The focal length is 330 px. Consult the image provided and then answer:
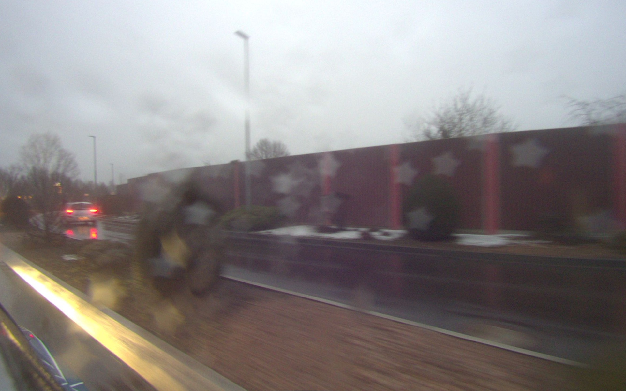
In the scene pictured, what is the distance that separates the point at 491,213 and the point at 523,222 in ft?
2.63

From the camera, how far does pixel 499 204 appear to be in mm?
9515

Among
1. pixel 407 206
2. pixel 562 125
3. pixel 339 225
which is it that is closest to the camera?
pixel 562 125

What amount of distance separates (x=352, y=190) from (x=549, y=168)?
612 cm

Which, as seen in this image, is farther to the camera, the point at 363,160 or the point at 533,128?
the point at 363,160

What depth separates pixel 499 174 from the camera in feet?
31.2

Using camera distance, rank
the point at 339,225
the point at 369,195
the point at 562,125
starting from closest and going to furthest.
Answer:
the point at 562,125 → the point at 369,195 → the point at 339,225

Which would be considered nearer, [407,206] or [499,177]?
[499,177]

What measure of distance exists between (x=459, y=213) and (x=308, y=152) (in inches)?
272

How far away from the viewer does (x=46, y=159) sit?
975 cm

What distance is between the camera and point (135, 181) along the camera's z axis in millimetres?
27521

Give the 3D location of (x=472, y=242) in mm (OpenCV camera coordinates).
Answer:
(4196, 1184, 8302)

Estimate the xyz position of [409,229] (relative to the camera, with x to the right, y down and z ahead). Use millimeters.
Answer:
(2869, 958, 9237)

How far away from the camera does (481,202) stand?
32.0 ft

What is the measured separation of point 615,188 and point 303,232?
8836mm

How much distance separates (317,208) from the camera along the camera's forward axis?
13.6 metres

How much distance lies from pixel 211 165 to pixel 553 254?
16386 mm

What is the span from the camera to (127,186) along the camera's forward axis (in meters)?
29.6

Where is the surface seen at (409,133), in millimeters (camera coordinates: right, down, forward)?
(3414, -1994, 11000)

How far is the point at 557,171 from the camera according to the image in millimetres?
8898

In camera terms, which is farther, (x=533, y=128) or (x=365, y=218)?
(x=365, y=218)

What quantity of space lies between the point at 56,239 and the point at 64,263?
3.38 m

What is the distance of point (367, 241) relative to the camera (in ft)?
30.0
